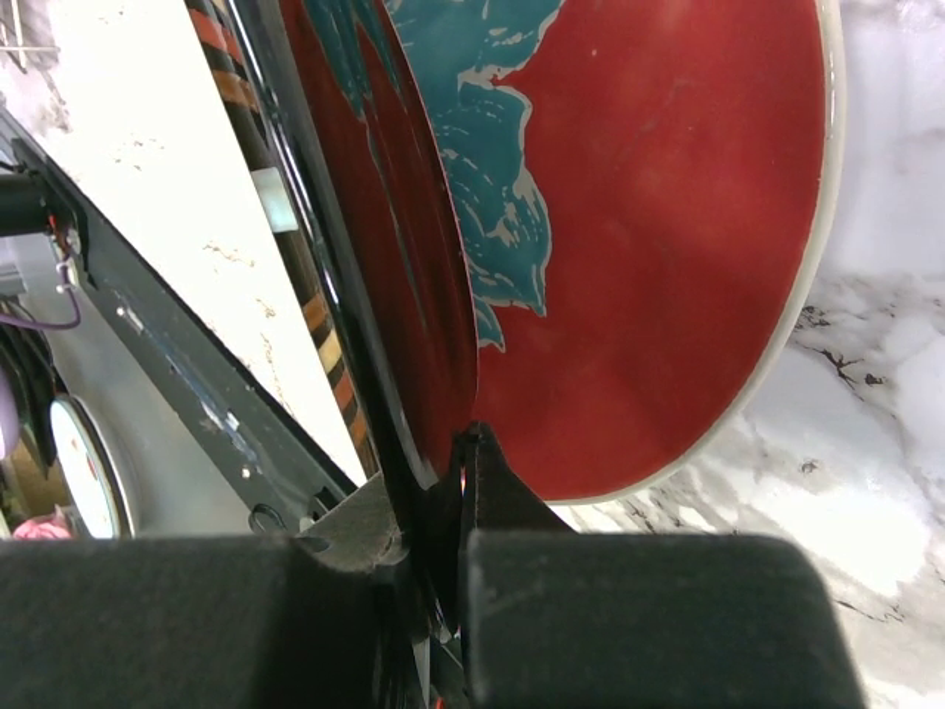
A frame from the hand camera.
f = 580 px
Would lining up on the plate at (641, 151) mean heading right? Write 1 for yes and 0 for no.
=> 1
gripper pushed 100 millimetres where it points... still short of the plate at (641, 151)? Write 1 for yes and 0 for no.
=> 0
